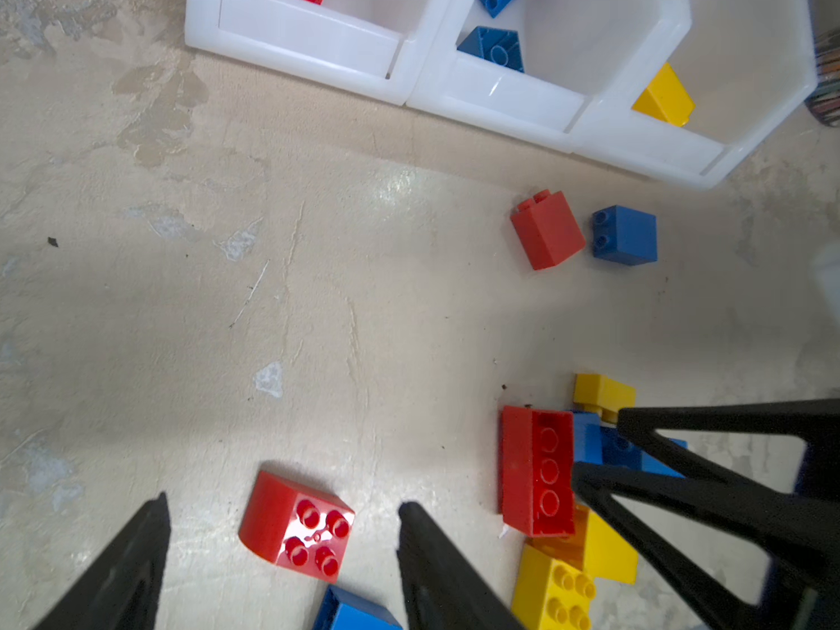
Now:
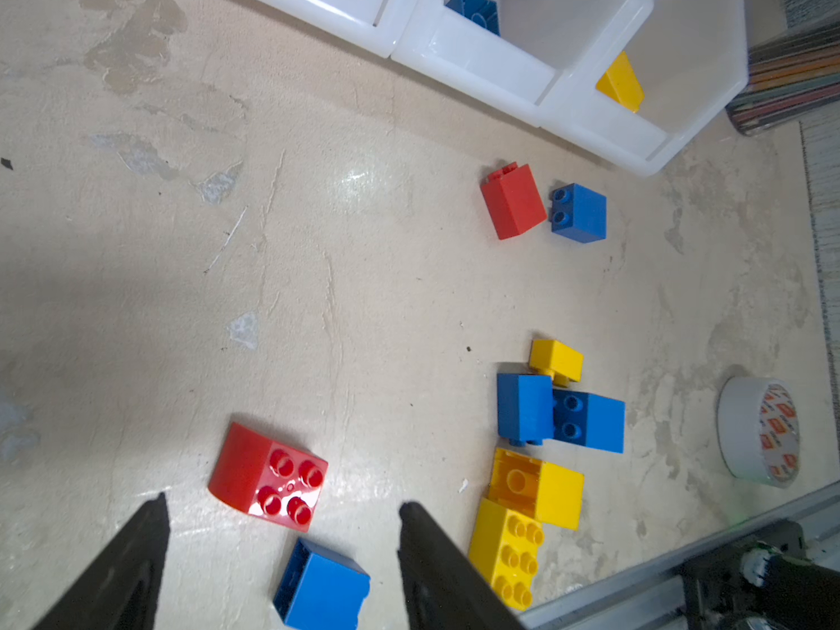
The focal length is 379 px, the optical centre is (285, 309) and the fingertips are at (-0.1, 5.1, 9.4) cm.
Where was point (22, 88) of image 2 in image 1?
[64, 173]
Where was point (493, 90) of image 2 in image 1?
[516, 124]
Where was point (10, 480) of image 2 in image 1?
[60, 528]
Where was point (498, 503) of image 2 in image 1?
[542, 551]
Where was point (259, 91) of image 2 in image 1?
[277, 149]
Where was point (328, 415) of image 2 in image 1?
[356, 461]
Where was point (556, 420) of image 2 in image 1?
[606, 460]
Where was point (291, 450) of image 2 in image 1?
[316, 499]
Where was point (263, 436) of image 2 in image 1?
[290, 485]
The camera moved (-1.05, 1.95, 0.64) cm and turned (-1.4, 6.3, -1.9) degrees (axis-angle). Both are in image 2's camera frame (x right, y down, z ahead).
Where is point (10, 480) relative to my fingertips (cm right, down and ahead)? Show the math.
Match in image 1: (60, 528)
Lens distortion: small, but non-square pixels can throw off triangulation
Depth ≈ 15.4 cm
Right of the camera ≈ -11.1 cm
Down from the camera ≈ 6.5 cm
Offset = (right, down, depth) − fingertips = (-11.1, 6.5, 15.4) − (-0.1, 5.1, 9.4) = (-11.0, 1.4, 6.0) cm
If I closed now, would that point be between the fingertips? no
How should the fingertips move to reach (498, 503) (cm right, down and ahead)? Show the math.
Match in image 1: (542, 551)
Lens distortion: small, but non-square pixels can throw off triangulation
Depth ≈ 23.0 cm
Right of the camera ≈ 13.0 cm
Down from the camera ≈ 11.1 cm
Offset = (right, down, depth) − fingertips = (13.0, 11.1, 23.0) − (-0.1, 5.1, 9.4) = (13.1, 6.0, 13.6) cm
If I closed now, would that point be between the fingertips? no
